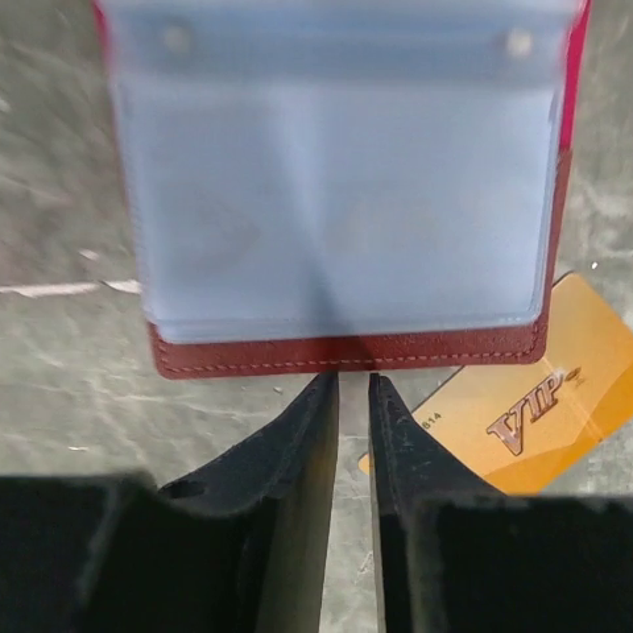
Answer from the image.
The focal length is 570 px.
### As seen in the frame, on which horizontal side of the orange-gold VIP card at x=538, y=402 are the fingertips?
left

### In relation to the card holder at x=347, y=352, is the orange-gold VIP card at x=538, y=402 right or left in the image?
right

